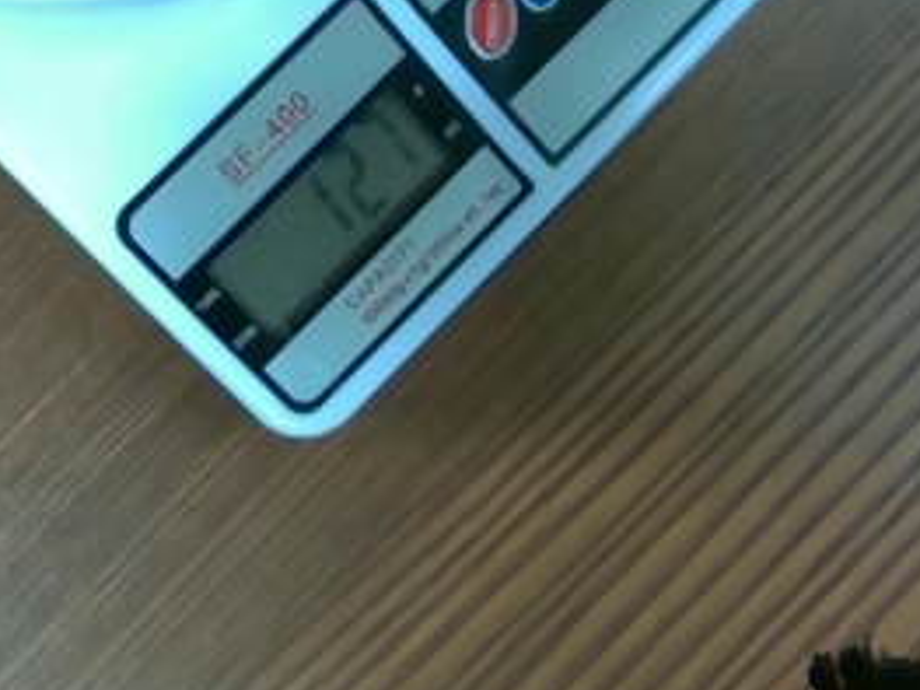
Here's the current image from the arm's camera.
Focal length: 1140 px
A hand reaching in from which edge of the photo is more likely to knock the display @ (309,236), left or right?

left

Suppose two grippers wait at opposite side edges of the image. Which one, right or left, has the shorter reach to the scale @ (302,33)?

left

